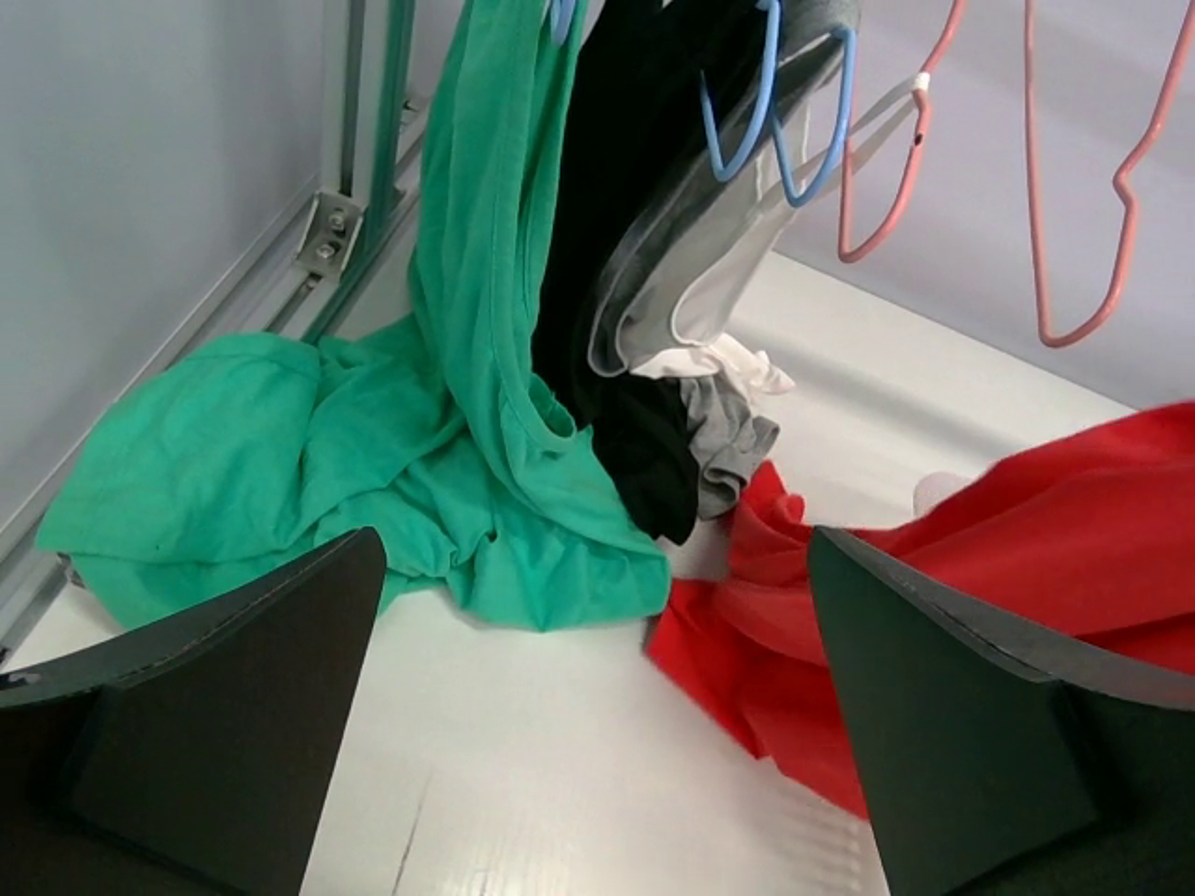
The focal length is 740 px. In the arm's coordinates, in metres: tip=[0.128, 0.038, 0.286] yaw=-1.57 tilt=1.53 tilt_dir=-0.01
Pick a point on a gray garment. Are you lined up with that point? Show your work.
Gray garment: pixel (732, 439)
Going straight down, the gripper lands at: (433, 819)
Error right in the image ≈ 0.182 m
Error up in the image ≈ 0.266 m
Image right, in the arm's axes = (cos(yaw), sin(yaw)) = (cos(-1.57), sin(-1.57)) = (0.001, -1.000)
Image up, in the arm's axes = (-sin(yaw), cos(yaw)) = (1.000, 0.001)
Move = error right × image right + error up × image up = 0.182 × (0.001, -1.000) + 0.266 × (1.000, 0.001) = (0.266, -0.182) m
Target = tip + move = (0.128, 0.038) + (0.266, -0.182) = (0.394, -0.144) m
Length of the move = √(0.266² + (-0.182)²) = 0.322 m
Lined up (within 0.02 m)? 0.322 ≥ 0.02, so no
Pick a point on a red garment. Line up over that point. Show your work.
Red garment: pixel (1027, 559)
Going straight down, the gripper lands at: (433, 819)
Error right in the image ≈ 0.193 m
Error up in the image ≈ 0.062 m
Image right, in the arm's axes = (cos(yaw), sin(yaw)) = (cos(-1.57), sin(-1.57)) = (0.001, -1.000)
Image up, in the arm's axes = (-sin(yaw), cos(yaw)) = (1.000, 0.001)
Move = error right × image right + error up × image up = 0.193 × (0.001, -1.000) + 0.062 × (1.000, 0.001) = (0.062, -0.193) m
Target = tip + move = (0.128, 0.038) + (0.062, -0.193) = (0.190, -0.155) m
Length of the move = √(0.062² + (-0.193)²) = 0.203 m
Lined up before the move (within 0.02 m)? 0.203 ≥ 0.02, so no
